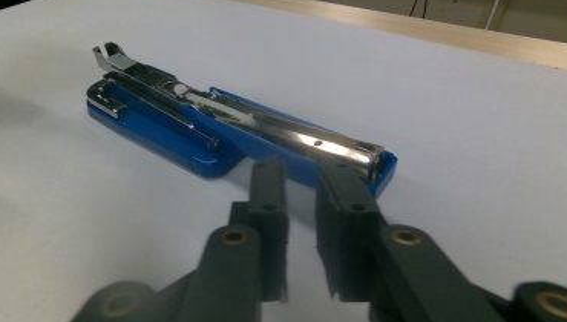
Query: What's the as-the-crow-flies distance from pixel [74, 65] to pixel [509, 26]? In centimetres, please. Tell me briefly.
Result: Looks like 136.0cm.
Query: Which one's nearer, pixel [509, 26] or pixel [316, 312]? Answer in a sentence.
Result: That's pixel [316, 312].
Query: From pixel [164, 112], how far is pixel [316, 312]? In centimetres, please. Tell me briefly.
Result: Close to 13.8cm.
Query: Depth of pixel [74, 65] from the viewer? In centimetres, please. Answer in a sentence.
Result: It's roughly 29.4cm from the lens.
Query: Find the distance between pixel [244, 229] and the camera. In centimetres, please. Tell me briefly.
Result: 7.3cm from the camera.
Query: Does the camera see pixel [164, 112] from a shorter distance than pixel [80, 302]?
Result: Nope.
